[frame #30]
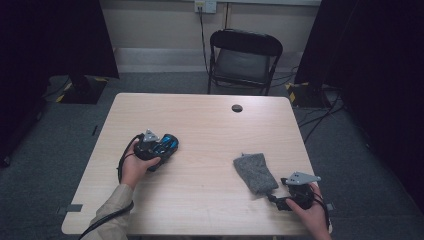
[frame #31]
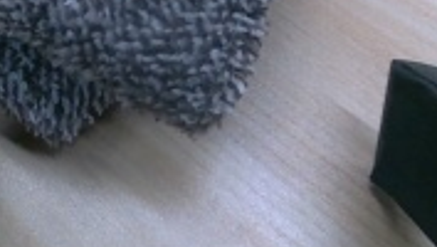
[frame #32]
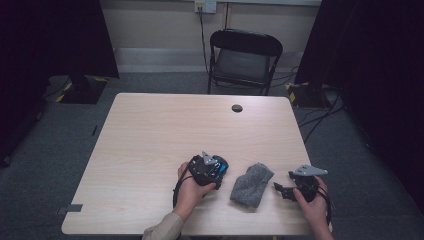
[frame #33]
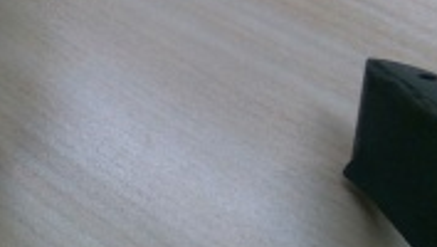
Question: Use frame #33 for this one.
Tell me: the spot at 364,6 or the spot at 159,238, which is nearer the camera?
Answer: the spot at 159,238

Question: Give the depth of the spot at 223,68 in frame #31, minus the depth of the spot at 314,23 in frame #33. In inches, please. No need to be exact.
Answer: -2 in

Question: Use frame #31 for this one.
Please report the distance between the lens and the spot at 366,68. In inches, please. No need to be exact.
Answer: approx. 5 in

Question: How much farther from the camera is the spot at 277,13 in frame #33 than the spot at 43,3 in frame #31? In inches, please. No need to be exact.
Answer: 2 in

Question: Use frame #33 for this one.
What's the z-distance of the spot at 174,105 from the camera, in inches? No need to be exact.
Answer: approx. 4 in

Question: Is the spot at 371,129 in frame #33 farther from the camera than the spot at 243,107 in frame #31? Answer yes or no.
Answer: no

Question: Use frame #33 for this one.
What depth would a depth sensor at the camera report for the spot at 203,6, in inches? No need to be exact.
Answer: approx. 5 in

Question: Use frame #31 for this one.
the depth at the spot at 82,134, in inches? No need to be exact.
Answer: approx. 4 in

